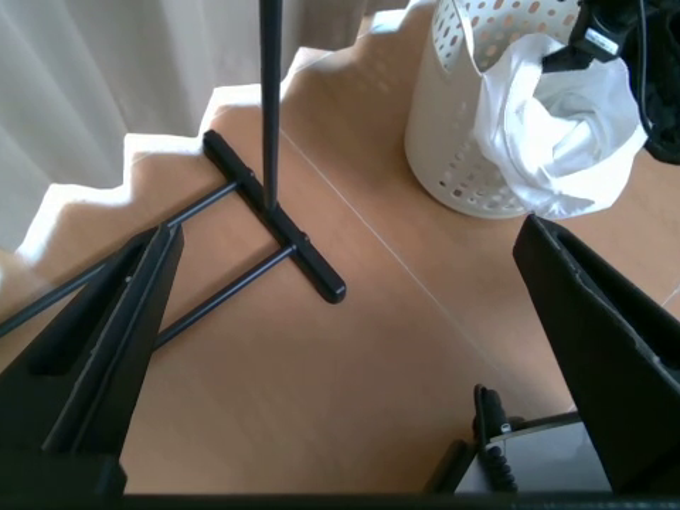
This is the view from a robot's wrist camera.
* **point (x=332, y=162)/point (x=407, y=408) closer to camera:** point (x=407, y=408)
* **point (x=529, y=58)/point (x=250, y=132) closer to camera:** point (x=529, y=58)
* **point (x=465, y=394)/point (x=398, y=174) closer to camera:** point (x=465, y=394)
* **point (x=82, y=216) depth (from camera):** 82cm
* **point (x=250, y=132) → point (x=398, y=174) length:** 31cm
